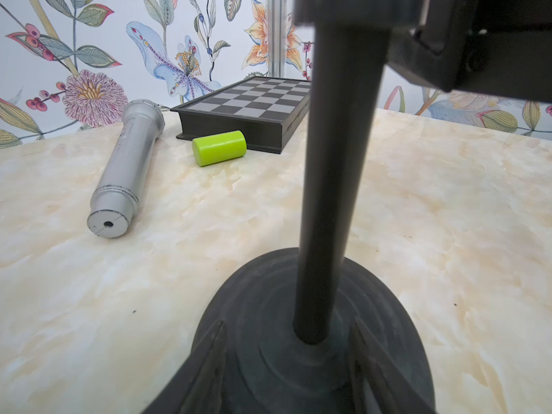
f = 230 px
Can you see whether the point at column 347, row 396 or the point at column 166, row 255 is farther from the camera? point at column 166, row 255
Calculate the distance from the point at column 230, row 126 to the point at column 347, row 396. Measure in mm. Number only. 293
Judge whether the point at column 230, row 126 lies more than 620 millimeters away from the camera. No.
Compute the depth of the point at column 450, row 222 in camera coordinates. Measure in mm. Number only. 202
